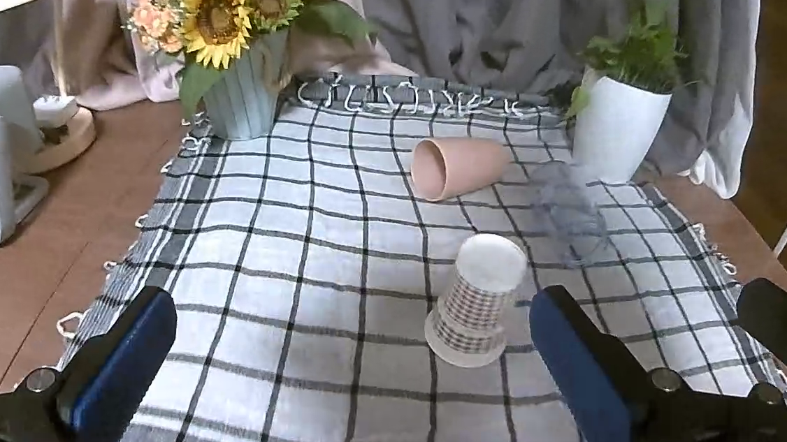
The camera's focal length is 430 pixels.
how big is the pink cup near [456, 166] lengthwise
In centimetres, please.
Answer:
approximately 12.2 cm
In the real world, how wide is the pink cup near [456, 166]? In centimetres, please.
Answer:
approximately 6.8 cm
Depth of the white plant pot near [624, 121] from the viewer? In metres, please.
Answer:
approximately 0.499 m
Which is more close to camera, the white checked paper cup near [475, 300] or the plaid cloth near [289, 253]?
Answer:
the white checked paper cup
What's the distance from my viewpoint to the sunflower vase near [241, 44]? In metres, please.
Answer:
approximately 0.445 m
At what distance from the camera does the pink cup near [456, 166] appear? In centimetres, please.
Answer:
approximately 47.2 cm
